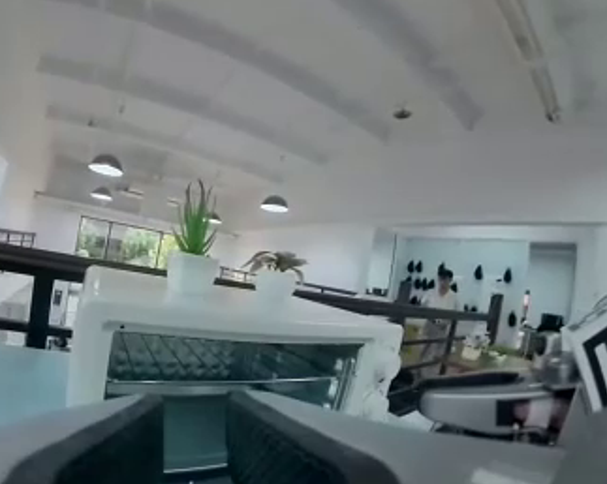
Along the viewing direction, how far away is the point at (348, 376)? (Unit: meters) 0.38 m
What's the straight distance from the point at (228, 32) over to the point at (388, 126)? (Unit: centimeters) 278 cm
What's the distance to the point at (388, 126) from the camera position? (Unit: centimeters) 456 cm
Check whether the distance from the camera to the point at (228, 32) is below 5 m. yes
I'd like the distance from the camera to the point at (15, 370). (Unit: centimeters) 35 cm
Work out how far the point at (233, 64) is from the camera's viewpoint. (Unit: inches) 131 in
